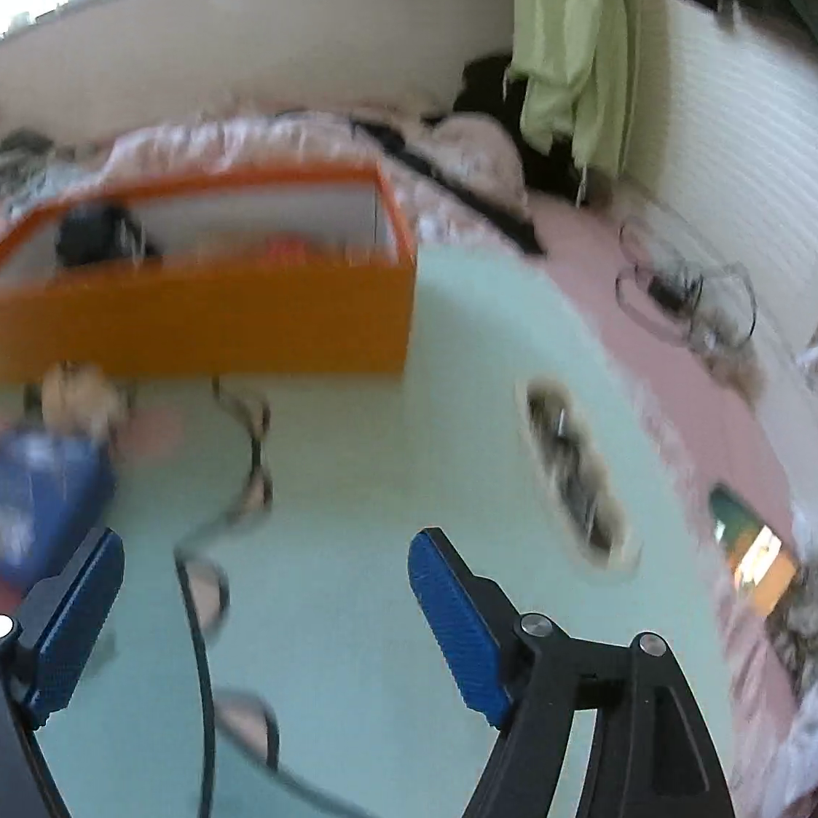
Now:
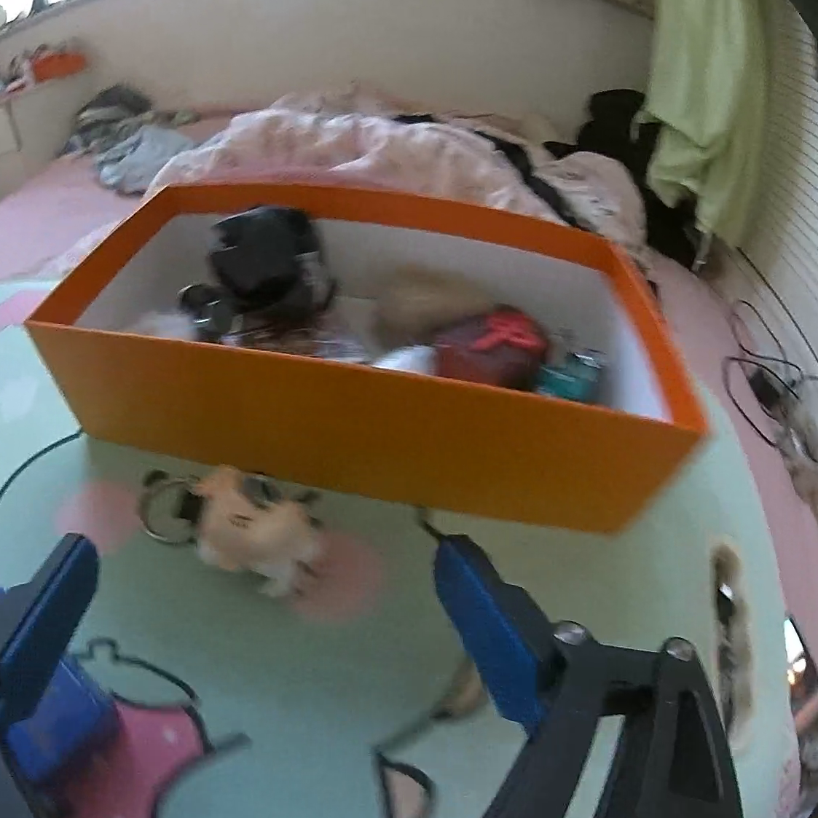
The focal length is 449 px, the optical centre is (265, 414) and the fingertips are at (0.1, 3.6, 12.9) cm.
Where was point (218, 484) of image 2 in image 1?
[49, 374]
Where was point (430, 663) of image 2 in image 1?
[219, 481]
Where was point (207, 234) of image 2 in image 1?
[56, 228]
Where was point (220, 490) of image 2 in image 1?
[53, 381]
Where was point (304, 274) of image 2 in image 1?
[116, 236]
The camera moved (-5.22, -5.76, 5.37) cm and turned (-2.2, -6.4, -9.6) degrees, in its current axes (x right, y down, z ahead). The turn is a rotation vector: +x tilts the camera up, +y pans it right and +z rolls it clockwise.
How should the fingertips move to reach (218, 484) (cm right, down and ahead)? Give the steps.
Match in image 1: (49, 374)
Lens distortion: noticeable, but triangulation still works here
With the camera's turn undone = (49, 374) rotated by (2.2, 6.4, 9.6) degrees = (117, 329)
Disparity in y = 329 − 484 = -155 px
Pixels from centre = 329 − 414 = -85 px
Depth = (focal length × move down − pixels from centre × move ahead) ÷ disparity = (449 × (-5.76) − (-85) × 5.37) ÷ (-155) = (-2586.24 − (-456.45)) ÷ (-155) = -2129.79 ÷ (-155) = 13.7 cm
Right of the camera = (x − centre x) × depth ÷ focal length = (218 − 265) × 13.7 ÷ 449 = -1.4 cm
Down from the camera = (y − centre y) × depth ÷ focal length = (484 − 414) × 13.7 ÷ 449 = 2.1 cm
From the fingertips = (right, down, depth) − fingertips = (-1.4, 2.1, 13.7) − (0.1, 3.6, 12.9) = (-1.5, -1.5, 0.8) cm
Is that point where the fingertips would close? maybe
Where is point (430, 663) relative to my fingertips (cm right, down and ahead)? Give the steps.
Match in image 1: (219, 481)
Lens distortion: too large to triangulate
Depth ≈ 11.3 cm
Right of the camera ≈ 5.0 cm
Down from the camera ≈ 7.5 cm
From the fingertips = (right, down, depth) − fingertips = (5.0, 7.5, 11.3) − (0.1, 3.6, 12.9) = (4.9, 3.9, -1.6) cm
Is that point where the fingertips would close? no
